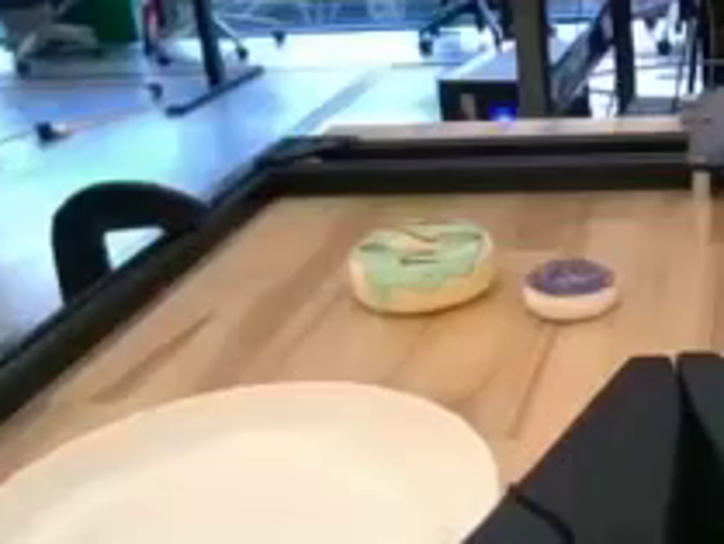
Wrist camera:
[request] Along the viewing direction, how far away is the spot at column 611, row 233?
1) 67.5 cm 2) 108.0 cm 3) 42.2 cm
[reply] 1)
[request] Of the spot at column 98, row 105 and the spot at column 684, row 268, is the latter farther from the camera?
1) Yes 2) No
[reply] 2)
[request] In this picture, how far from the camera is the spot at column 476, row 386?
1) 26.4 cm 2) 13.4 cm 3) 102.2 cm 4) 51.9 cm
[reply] 4)
